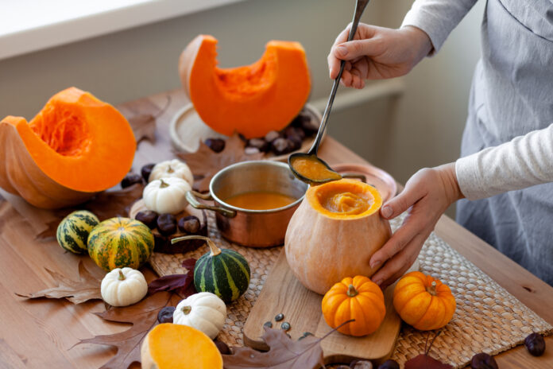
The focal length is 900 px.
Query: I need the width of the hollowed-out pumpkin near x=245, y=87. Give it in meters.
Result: 0.24 meters
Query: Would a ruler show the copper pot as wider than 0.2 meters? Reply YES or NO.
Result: NO
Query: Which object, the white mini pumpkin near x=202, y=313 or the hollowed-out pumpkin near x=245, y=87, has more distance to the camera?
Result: the hollowed-out pumpkin
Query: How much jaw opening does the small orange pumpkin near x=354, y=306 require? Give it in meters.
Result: 0.08 meters
